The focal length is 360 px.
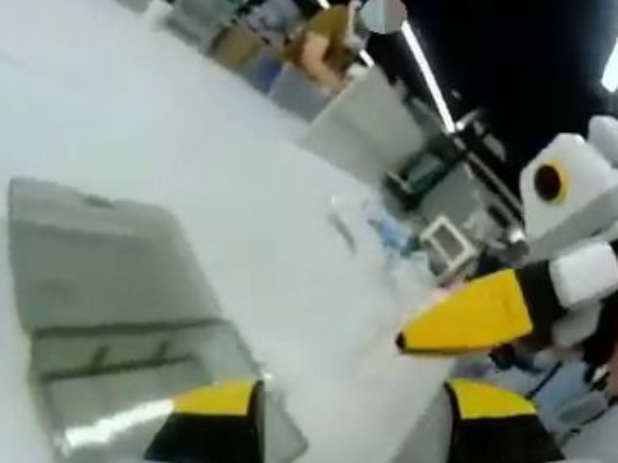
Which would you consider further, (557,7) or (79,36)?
(557,7)

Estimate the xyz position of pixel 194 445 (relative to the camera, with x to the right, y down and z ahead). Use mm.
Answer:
(-28, 50, 72)

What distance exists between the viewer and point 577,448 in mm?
1568

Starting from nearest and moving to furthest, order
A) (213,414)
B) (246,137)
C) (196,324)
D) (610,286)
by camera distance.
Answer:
1. (213,414)
2. (610,286)
3. (196,324)
4. (246,137)

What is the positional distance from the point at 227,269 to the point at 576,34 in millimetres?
3427

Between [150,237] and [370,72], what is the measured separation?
1035mm

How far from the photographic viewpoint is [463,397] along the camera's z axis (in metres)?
0.09

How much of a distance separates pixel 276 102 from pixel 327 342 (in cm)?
133.0

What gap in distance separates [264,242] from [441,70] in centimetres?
529.5

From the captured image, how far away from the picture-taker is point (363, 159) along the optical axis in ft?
5.10

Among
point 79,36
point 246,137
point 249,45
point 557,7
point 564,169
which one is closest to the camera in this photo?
point 564,169

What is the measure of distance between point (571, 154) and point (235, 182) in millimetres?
509

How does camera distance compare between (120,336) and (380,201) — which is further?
(380,201)

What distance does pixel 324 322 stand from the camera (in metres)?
0.48

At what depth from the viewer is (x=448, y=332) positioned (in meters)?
0.12

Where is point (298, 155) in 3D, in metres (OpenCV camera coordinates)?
(-0.033, -0.231, 1.089)

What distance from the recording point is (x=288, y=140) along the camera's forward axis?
1149 millimetres

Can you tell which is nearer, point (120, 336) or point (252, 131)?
point (120, 336)

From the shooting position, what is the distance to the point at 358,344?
0.51 metres

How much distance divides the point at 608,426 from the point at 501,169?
3951mm

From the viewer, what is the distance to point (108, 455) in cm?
15.9

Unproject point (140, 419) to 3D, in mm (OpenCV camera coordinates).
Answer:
(-114, 122, 196)

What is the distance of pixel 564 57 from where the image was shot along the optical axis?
249.7cm
